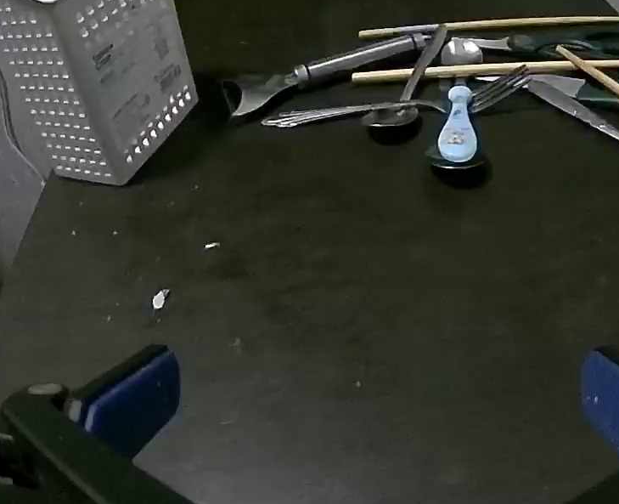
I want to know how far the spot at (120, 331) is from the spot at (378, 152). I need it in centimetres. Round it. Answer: about 20 cm
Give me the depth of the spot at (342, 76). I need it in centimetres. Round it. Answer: about 48 cm
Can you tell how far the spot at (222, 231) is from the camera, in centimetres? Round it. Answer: about 38 cm
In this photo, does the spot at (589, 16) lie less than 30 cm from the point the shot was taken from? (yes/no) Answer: no
